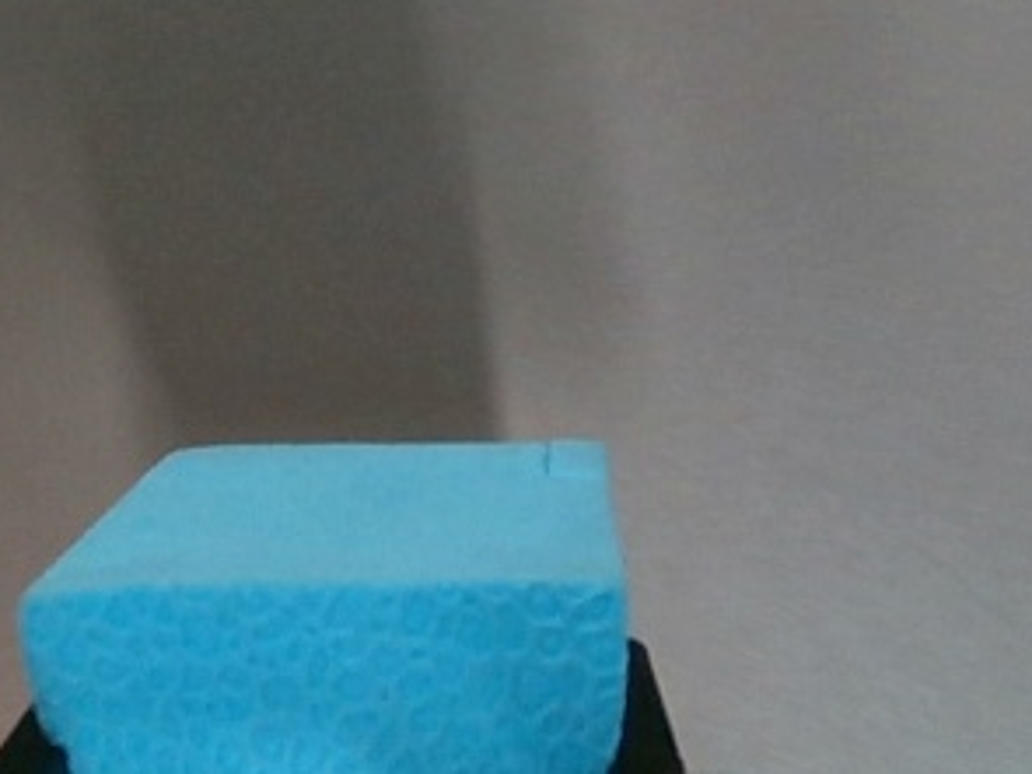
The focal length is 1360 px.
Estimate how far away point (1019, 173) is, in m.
0.253
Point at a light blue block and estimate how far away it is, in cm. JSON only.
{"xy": [323, 670], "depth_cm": 12.8}
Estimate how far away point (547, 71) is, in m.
0.263
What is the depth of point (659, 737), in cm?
13.2
